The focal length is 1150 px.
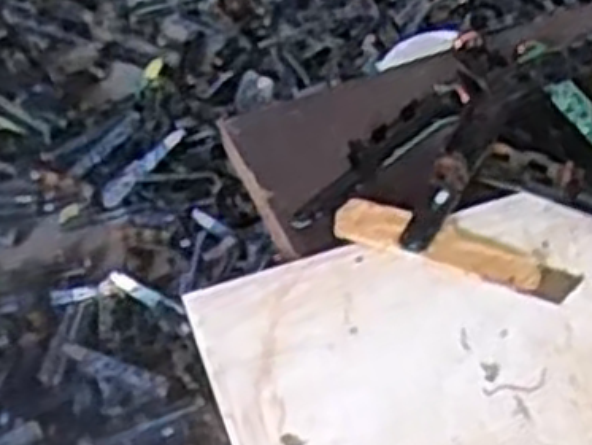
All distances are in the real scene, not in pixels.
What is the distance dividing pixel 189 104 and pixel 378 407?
0.756 metres

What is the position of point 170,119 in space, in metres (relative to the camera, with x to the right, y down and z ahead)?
(-0.121, -0.100, 1.153)

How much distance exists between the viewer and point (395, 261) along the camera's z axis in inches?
19.08

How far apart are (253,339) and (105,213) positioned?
2.186 feet

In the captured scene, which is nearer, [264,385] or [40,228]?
[264,385]

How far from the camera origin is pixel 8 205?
3.689 ft

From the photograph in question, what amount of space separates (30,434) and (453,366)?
563mm

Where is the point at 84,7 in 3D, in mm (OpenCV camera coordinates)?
(-233, -241, 1328)

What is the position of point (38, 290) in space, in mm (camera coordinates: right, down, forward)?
(-221, 58, 1041)

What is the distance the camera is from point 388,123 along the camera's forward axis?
0.548m

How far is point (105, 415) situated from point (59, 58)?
1.553 feet

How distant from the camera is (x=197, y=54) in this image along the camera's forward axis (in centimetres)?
126.3

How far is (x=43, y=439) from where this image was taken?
0.931 metres

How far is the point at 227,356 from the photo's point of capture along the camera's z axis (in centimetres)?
46.1

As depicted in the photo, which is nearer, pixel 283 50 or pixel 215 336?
pixel 215 336

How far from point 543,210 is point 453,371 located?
3.85 inches

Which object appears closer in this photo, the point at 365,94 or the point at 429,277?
the point at 429,277

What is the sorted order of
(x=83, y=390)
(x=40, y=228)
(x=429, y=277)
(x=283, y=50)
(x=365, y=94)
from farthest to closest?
(x=283, y=50)
(x=40, y=228)
(x=83, y=390)
(x=365, y=94)
(x=429, y=277)

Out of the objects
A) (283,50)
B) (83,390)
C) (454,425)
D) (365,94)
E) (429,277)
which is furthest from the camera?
(283,50)

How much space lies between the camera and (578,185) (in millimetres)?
502

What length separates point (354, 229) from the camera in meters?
0.500

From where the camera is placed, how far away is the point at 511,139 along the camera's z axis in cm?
53.4

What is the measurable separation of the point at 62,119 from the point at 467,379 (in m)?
0.806
